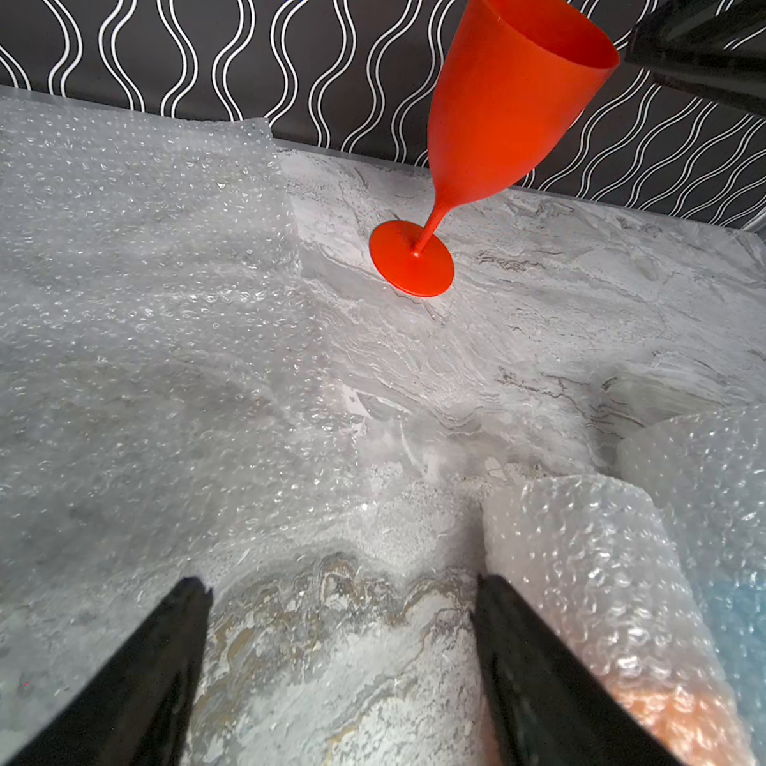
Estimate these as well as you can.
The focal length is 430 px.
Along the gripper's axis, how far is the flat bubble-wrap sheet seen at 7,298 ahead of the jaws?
0.162 m
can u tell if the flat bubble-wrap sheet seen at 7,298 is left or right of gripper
Left
